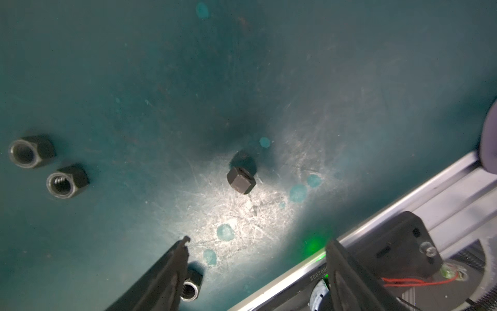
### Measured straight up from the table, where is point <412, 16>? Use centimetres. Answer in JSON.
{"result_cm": 0.0}

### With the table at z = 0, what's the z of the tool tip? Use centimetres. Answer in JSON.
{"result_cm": 6.4}

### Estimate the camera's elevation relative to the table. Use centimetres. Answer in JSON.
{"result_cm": 14.6}

